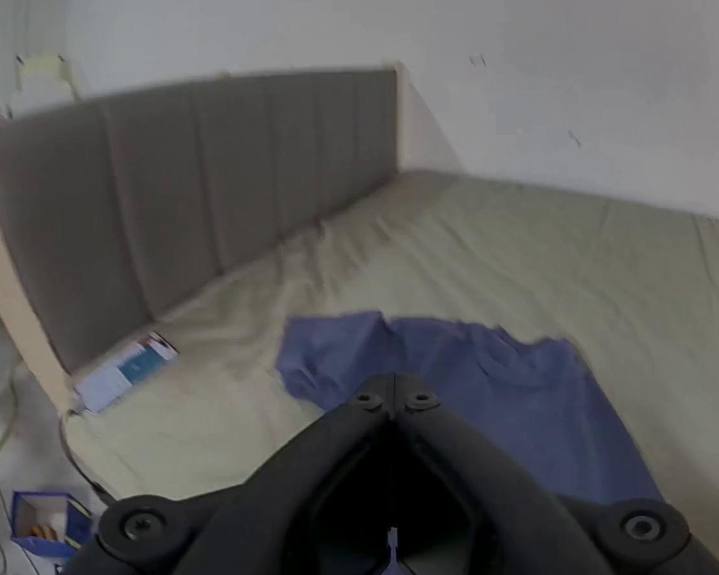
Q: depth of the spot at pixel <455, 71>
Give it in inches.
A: Close to 38.9 in.
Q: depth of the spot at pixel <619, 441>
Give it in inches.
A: Close to 12.5 in.
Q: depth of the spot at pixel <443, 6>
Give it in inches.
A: Close to 34.7 in.
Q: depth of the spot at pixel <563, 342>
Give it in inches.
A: Close to 18.1 in.
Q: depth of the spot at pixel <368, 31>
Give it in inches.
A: Close to 40.8 in.
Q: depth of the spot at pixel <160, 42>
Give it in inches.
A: Close to 58.4 in.
